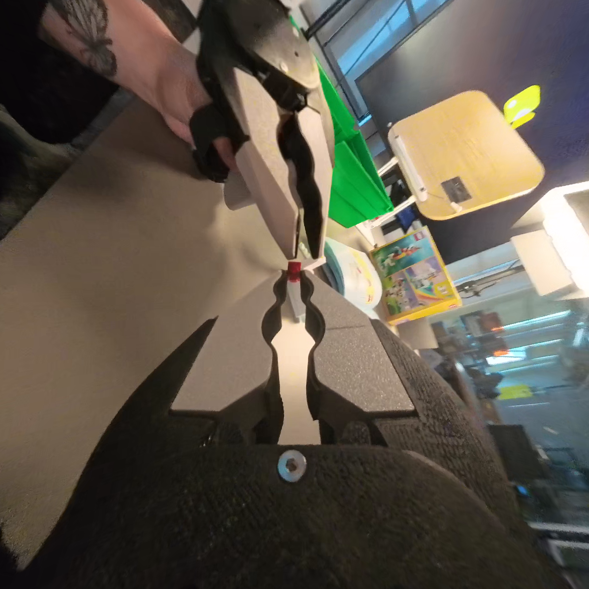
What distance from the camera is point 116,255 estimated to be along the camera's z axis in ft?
0.460

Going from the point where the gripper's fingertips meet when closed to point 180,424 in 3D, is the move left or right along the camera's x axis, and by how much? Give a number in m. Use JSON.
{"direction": "left", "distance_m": 0.028}

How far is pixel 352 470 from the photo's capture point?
0.049 metres

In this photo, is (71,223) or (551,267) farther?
(551,267)

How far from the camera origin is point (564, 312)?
4497mm

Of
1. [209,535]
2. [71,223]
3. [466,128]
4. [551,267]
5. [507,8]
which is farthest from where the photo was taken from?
[507,8]

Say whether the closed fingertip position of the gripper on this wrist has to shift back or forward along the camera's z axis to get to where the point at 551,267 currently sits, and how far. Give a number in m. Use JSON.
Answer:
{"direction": "forward", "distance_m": 0.508}

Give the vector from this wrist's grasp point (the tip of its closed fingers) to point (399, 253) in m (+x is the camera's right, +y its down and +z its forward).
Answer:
(0.248, -0.084, 0.429)

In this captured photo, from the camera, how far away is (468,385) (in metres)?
2.273

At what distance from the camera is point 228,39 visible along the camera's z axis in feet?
0.430

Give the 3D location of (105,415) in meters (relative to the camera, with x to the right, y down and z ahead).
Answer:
(-0.085, 0.054, 0.111)

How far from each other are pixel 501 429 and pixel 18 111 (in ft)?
11.742

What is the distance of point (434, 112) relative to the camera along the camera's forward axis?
25.67 inches

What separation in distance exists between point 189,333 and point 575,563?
7.427 feet

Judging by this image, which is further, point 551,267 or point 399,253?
point 551,267

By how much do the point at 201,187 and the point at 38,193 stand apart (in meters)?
0.171

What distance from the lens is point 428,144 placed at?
628mm

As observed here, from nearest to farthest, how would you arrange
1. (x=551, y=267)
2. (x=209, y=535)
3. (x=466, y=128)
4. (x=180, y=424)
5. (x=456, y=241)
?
(x=209, y=535) < (x=180, y=424) < (x=466, y=128) < (x=551, y=267) < (x=456, y=241)

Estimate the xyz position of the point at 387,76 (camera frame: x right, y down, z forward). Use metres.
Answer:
(0.457, -1.069, 1.213)

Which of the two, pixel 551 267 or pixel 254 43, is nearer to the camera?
pixel 254 43

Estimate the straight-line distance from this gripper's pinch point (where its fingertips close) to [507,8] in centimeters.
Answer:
170.4

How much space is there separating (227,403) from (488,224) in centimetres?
238.8

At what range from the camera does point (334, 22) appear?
2.067 m

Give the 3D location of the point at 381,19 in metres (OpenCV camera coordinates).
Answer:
(0.721, -2.289, 2.057)

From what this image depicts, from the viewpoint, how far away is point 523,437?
2382mm

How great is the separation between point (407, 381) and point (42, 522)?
13.4cm

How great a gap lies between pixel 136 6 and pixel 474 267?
5510 mm
